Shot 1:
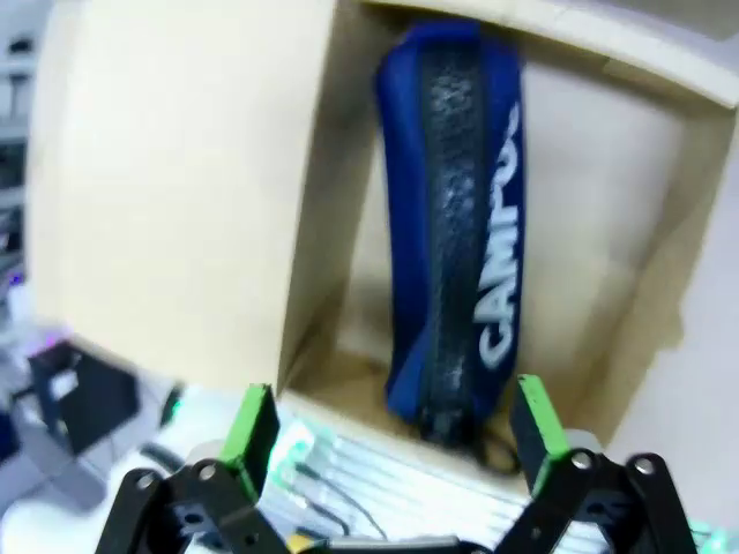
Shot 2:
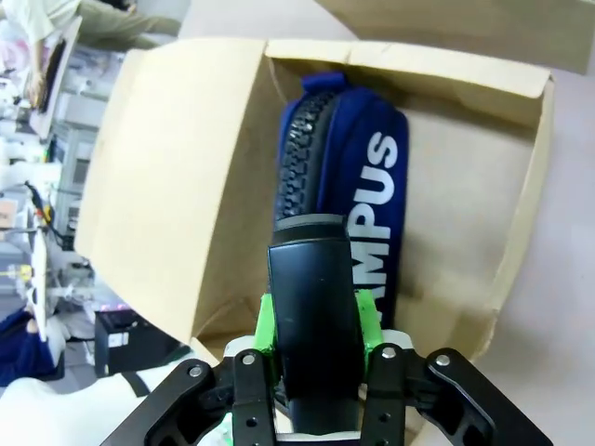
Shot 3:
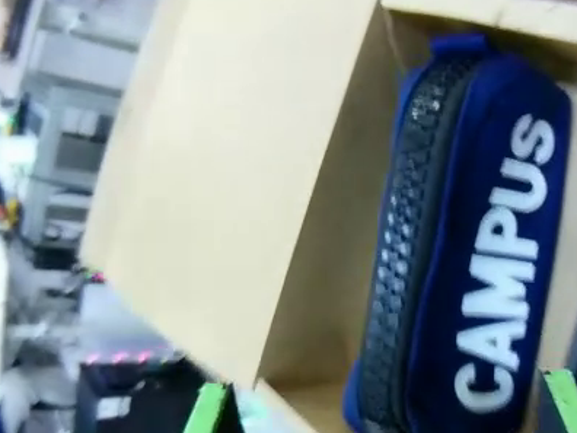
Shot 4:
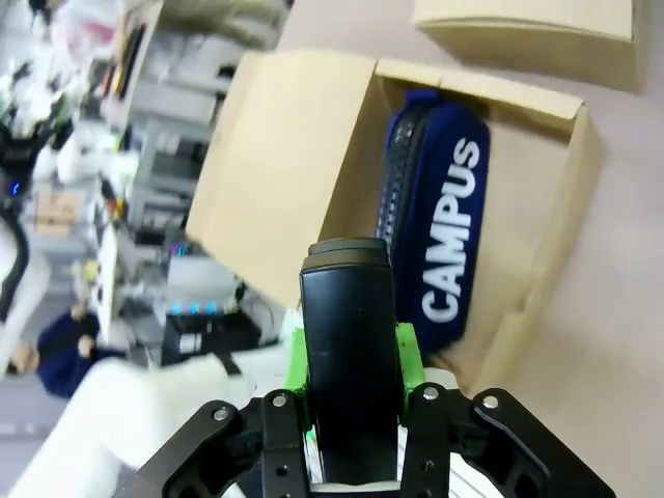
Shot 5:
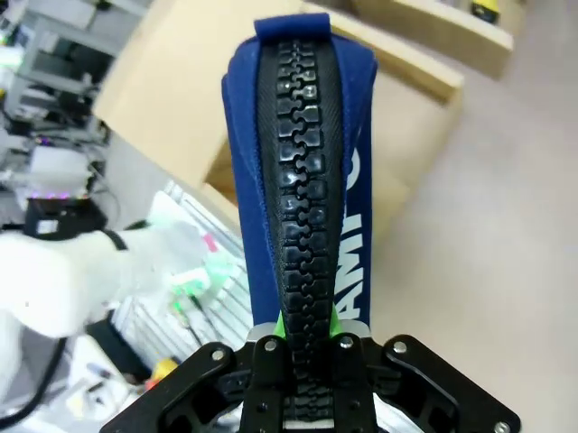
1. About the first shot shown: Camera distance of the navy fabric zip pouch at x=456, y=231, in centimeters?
16.5 cm
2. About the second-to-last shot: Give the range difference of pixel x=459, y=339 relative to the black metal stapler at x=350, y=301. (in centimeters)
20.6 cm
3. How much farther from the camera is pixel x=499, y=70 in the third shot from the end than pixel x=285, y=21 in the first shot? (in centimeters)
5.0 cm
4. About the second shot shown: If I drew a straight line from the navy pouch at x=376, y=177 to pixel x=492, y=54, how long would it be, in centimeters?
12.7 cm
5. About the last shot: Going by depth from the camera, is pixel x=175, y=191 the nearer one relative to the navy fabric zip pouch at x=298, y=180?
no
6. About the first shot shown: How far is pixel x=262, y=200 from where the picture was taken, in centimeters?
19.5 cm
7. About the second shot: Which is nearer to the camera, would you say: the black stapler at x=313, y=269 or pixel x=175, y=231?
the black stapler at x=313, y=269
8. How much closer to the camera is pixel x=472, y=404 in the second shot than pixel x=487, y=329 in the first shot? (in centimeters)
15.2 cm
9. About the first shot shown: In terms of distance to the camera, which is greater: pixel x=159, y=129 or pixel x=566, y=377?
pixel x=566, y=377
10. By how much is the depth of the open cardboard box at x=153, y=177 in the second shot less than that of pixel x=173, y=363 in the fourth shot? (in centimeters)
155.8 cm
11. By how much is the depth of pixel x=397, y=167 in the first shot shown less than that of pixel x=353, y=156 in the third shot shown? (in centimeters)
10.7 cm
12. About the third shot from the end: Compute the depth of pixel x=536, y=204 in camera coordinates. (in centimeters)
24.2 cm
